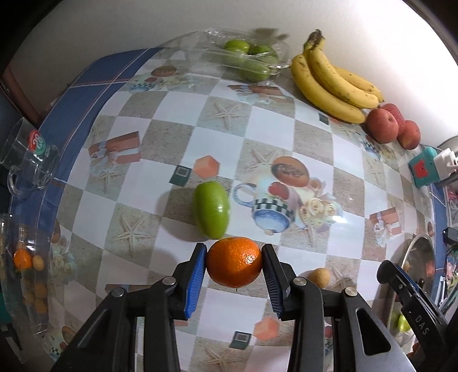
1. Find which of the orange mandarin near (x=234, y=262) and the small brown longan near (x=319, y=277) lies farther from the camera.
The small brown longan
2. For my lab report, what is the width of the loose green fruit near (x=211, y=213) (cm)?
3.4 cm
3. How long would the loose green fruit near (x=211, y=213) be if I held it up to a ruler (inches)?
2.2 in
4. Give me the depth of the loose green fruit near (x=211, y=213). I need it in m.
0.155 m
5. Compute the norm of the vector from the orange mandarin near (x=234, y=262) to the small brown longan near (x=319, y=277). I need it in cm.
11.9 cm
